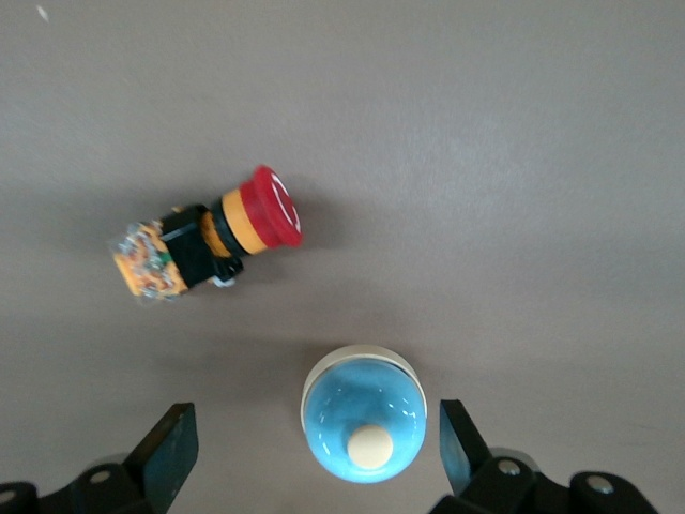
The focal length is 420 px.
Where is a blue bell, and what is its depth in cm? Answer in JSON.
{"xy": [364, 412], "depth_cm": 18.3}
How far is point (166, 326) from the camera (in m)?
0.21
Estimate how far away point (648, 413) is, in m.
0.22
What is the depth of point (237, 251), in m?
0.18
